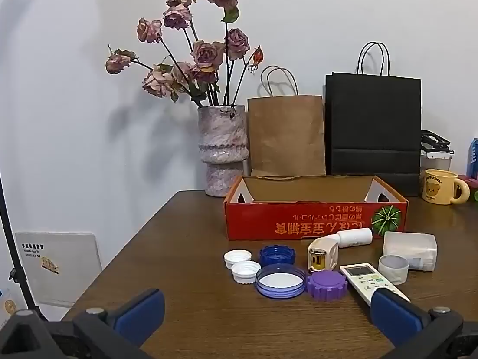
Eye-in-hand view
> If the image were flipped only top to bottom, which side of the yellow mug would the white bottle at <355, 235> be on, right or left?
left
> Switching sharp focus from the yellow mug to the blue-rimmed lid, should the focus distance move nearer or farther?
nearer
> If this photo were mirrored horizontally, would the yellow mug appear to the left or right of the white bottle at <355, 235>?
left
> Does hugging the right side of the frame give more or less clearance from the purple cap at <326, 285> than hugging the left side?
less
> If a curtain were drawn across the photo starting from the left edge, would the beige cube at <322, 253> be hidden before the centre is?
no
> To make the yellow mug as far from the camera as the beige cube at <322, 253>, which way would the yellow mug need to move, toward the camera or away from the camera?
toward the camera
